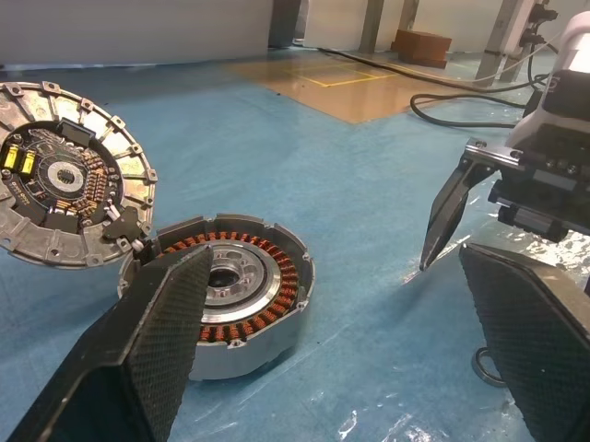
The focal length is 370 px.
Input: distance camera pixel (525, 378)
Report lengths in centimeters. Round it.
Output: 7
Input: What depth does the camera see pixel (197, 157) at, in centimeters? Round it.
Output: 35
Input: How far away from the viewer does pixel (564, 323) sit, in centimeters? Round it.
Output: 6
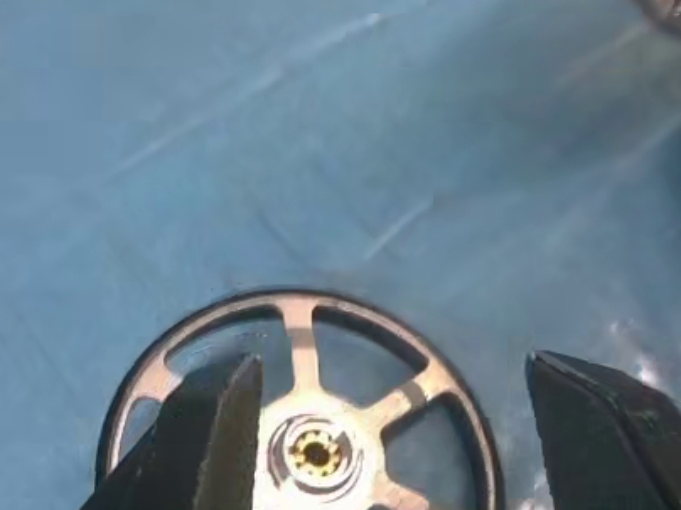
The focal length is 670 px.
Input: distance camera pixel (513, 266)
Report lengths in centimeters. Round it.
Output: 19
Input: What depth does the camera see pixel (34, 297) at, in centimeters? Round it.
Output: 19
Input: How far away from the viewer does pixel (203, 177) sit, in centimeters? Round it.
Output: 21
